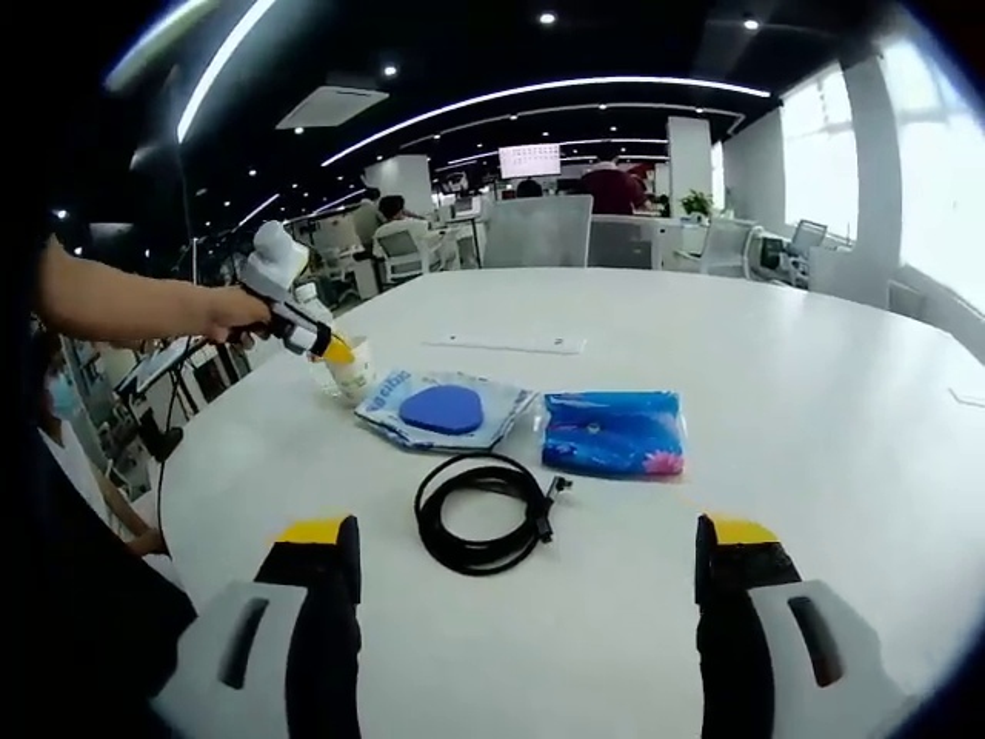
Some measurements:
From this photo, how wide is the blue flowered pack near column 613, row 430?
8.1 centimetres
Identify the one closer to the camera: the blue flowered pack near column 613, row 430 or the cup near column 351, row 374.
The blue flowered pack
